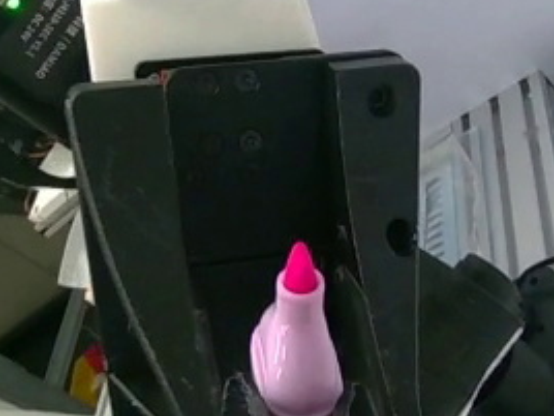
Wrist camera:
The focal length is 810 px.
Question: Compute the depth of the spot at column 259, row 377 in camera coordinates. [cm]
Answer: 13.4 centimeters

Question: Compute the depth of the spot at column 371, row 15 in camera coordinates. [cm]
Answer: 66.0 centimeters

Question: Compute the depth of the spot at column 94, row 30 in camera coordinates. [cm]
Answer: 20.1 centimeters

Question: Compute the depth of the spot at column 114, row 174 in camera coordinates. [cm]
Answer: 18.4 centimeters

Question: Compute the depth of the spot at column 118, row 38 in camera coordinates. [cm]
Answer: 20.0 centimeters

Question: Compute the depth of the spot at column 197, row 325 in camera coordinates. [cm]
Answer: 18.0 centimeters

